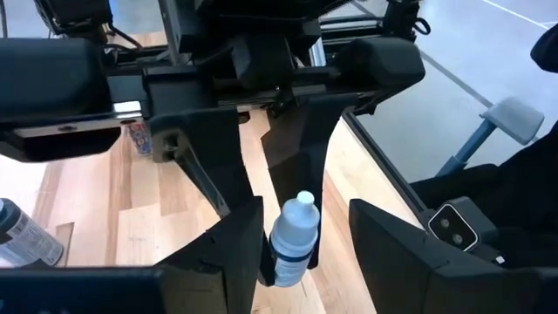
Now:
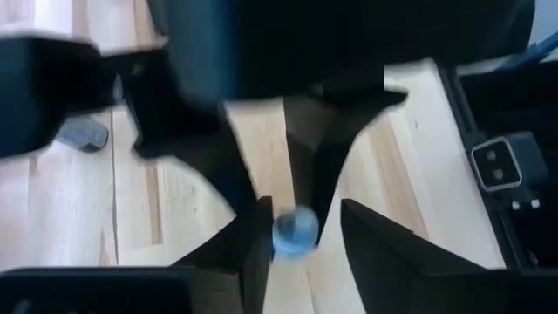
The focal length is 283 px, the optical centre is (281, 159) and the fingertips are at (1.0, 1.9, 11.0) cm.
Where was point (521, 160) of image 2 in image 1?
[469, 219]
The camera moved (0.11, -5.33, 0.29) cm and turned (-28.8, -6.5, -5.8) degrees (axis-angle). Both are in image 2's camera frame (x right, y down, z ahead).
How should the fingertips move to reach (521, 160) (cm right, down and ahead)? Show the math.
In image 1: (469, 219)
Lens distortion: small
Without the rotation = (469, 219) rotated by (28.8, 6.5, 5.8) degrees = (520, 95)
Disparity in y = 95 − 160 = -65 px
Pixels from centre = 95 − 159 = -64 px
Depth = (focal length × move down − pixels from centre × move ahead) ÷ disparity = (283 × (-5.33) − (-64) × 0.29) ÷ (-65) = (-1508.39 − (-18.56)) ÷ (-65) = -1489.83 ÷ (-65) = 22.9 cm
Right of the camera ≈ 19.7 cm
Down from the camera ≈ 0.0 cm
From the fingertips = (right, down, depth) − fingertips = (19.7, 0.0, 22.9) − (1.0, 1.9, 11.0) = (18.7, -1.9, 11.9) cm
Would closing now pinch that exact spot? no
